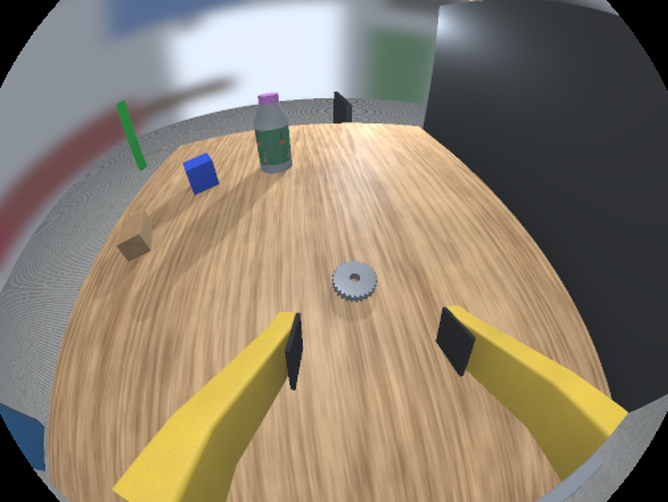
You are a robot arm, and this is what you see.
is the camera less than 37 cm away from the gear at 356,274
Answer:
yes
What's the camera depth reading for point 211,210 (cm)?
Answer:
28.0 cm
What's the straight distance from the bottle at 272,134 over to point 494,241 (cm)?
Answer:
33.5 cm
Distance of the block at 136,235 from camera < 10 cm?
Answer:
no
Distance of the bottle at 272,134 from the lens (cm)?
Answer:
29.4 cm
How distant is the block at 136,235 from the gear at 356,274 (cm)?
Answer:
26.1 cm
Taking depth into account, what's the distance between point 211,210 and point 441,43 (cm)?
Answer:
62.5 cm
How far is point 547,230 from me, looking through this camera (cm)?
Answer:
23.8 cm
